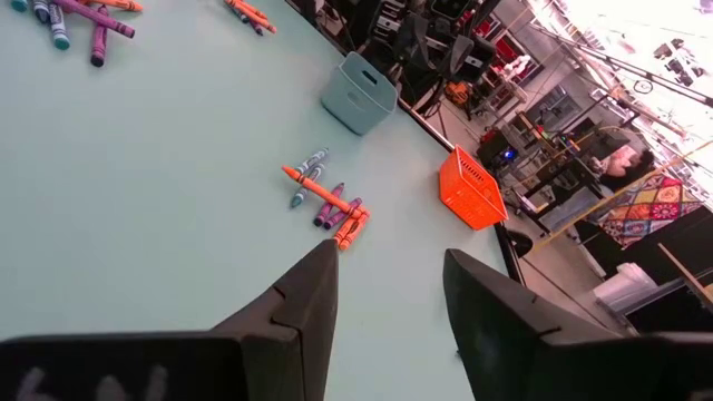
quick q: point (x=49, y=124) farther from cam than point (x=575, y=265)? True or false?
false
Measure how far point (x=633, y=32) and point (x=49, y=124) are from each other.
roughly 17.4 ft
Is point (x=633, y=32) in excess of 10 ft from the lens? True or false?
true
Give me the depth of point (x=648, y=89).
roughly 13.2 ft
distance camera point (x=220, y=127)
roughly 1.1 ft
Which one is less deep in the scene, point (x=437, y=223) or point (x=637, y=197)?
point (x=437, y=223)
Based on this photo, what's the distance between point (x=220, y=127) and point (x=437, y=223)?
roughly 1.1 ft
